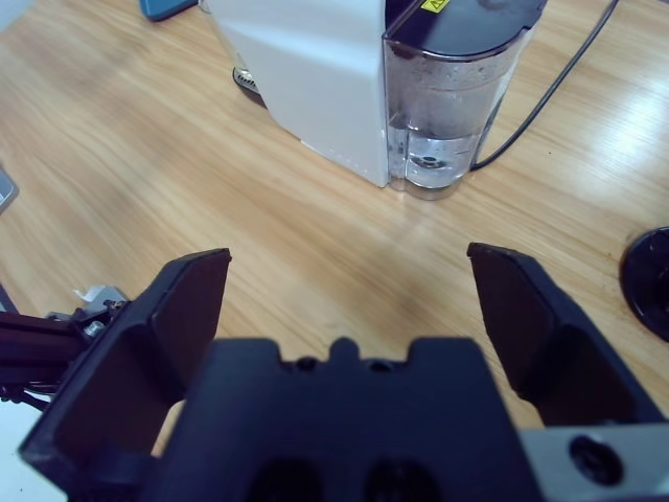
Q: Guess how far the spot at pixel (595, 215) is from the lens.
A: Measured from the camera, the spot at pixel (595, 215) is 29.8 centimeters away.
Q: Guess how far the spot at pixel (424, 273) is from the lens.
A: Measured from the camera, the spot at pixel (424, 273) is 30.8 centimeters away.
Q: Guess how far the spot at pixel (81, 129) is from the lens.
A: Measured from the camera, the spot at pixel (81, 129) is 45.8 centimeters away.
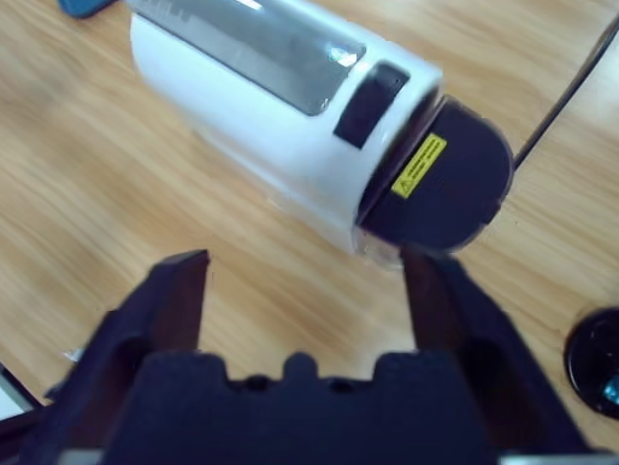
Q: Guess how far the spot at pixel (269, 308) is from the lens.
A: Measured from the camera, the spot at pixel (269, 308) is 41.0 centimeters away.
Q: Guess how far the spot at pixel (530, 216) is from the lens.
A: Measured from the camera, the spot at pixel (530, 216) is 39.1 centimeters away.
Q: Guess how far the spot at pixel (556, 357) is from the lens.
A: Measured from the camera, the spot at pixel (556, 357) is 36.0 centimeters away.
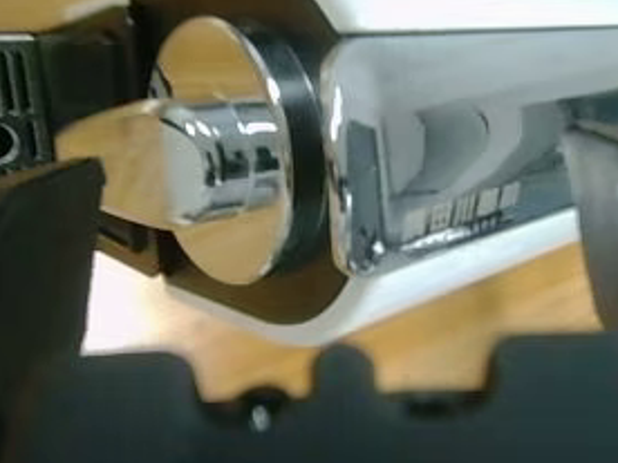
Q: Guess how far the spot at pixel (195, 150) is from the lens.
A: Measured from the camera, the spot at pixel (195, 150) is 14.0 centimeters away.
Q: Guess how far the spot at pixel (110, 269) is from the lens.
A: Measured from the camera, the spot at pixel (110, 269) is 33.0 centimeters away.
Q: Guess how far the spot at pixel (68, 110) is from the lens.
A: Measured from the camera, the spot at pixel (68, 110) is 25.1 centimeters away.
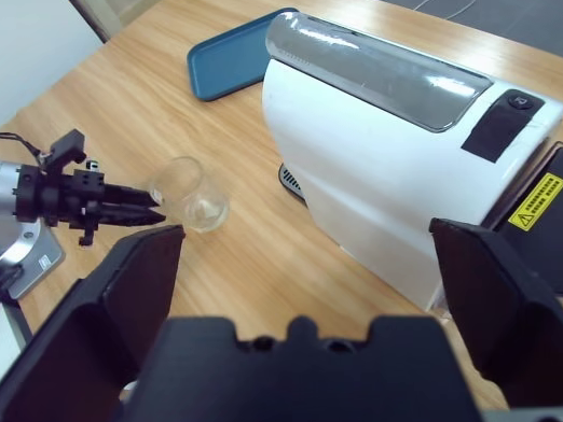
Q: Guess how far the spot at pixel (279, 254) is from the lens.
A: Measured from the camera, the spot at pixel (279, 254) is 41.5 centimeters away.
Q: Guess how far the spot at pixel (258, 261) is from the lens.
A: Measured from the camera, the spot at pixel (258, 261) is 41.9 centimeters away.
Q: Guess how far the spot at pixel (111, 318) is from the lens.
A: Measured from the camera, the spot at pixel (111, 318) is 7.5 centimeters away.
